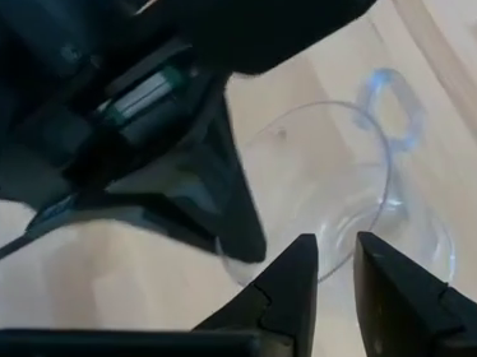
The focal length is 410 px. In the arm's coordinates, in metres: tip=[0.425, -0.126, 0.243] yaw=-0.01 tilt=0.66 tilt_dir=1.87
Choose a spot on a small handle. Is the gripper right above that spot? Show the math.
Small handle: pixel (390, 103)
Going straight down, the gripper lands at: (381, 279)
Gap right in the picture: about 0.016 m
Gap up in the picture: about 0.152 m
Picture right, in the arm's axes = (cos(yaw), sin(yaw)) = (cos(-0.01), sin(-0.01)) = (1.000, -0.010)
Picture up, in the arm's axes = (-sin(yaw), cos(yaw)) = (0.010, 1.000)
Move = gap right * picture right + gap up * picture up = 0.016 * (1.000, -0.010) + 0.152 * (0.010, 1.000) = (0.018, 0.152) m
New position = tip + move = (0.425, -0.126) + (0.018, 0.152) = (0.443, 0.026) m
Distance to move = sqrt(0.018^2 + 0.152^2) = 0.153 m
Lined up (within 0.02 m)? 0.153 >= 0.02, so no
